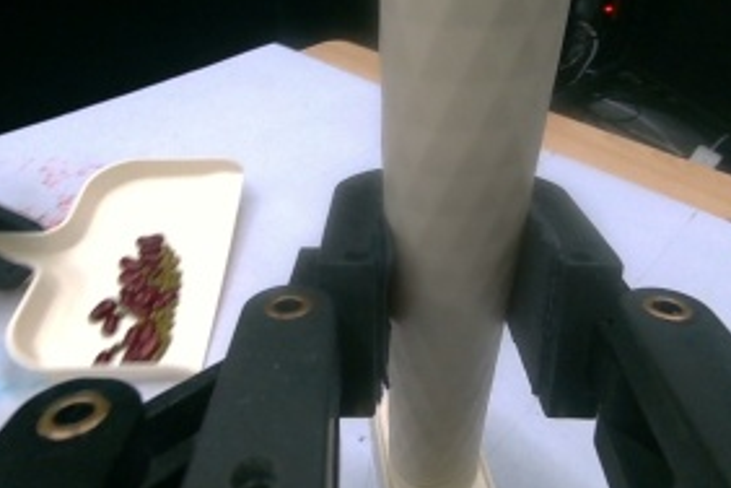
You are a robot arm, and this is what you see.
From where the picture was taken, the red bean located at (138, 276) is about 35.5 cm away.
